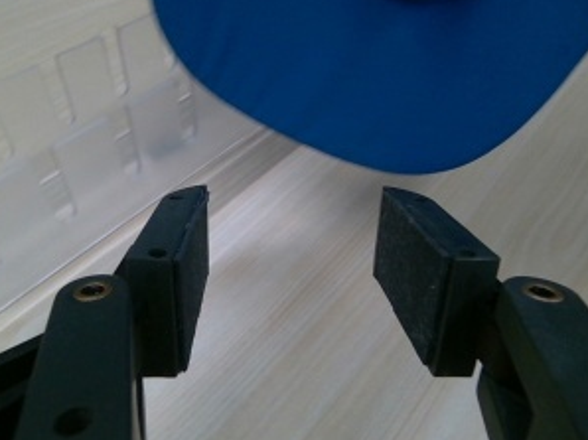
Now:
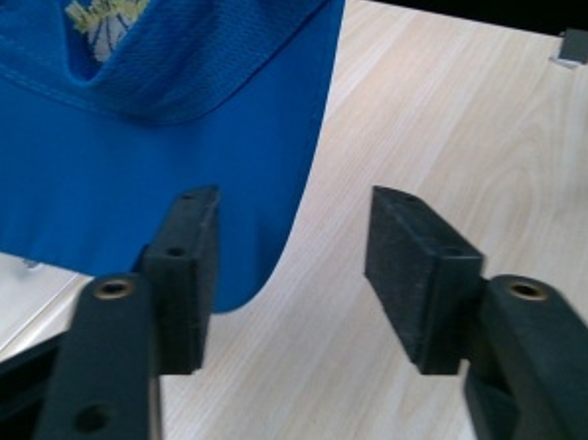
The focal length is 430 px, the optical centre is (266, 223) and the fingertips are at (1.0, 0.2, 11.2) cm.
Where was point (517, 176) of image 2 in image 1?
out of view
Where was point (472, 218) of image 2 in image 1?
[580, 170]
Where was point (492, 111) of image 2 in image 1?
out of view
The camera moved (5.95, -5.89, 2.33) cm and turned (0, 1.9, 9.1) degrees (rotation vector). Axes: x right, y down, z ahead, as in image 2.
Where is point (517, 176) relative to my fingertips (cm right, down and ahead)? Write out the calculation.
Same point in image 1: out of view, so can't triangulate
Depth by eye ≈ 25.9 cm
Right of the camera ≈ 15.3 cm
Down from the camera ≈ -2.8 cm
Offset = (right, down, depth) - fingertips = (15.3, -2.8, 25.9) - (1.0, 0.2, 11.2) = (14.3, -3.0, 14.7) cm
If I closed now, would that point be between the fingertips? no
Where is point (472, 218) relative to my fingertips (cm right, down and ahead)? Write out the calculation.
Same point in image 1: (580, 170)
Lens distortion: small
Without the rotation = (580, 170) rotated by (0, -1.9, -9.1) degrees = (547, 124)
Disparity in y = 124 - 218 = -94 px
Pixels from centre = 124 - 223 = -99 px
Depth = (focal length × move down - pixels from centre × move ahead) / disparity = (430 × (-5.89) - (-99) × 2.33) / (-94) = (-2532.7 - (-230.67)) / (-94) = -2302.03 / (-94) = 24.5 cm
Right of the camera = (x - centre x) × depth / focal length = (472 - 266) × 24.5 / 430 = 11.7 cm
Down from the camera = (y - centre y) × depth / focal length = (218 - 223) × 24.5 / 430 = -0.3 cm
Offset = (right, down, depth) - fingertips = (11.7, -0.3, 24.5) - (1.0, 0.2, 11.2) = (10.7, -0.5, 13.3) cm
If I closed now, would that point be between the fingertips? no
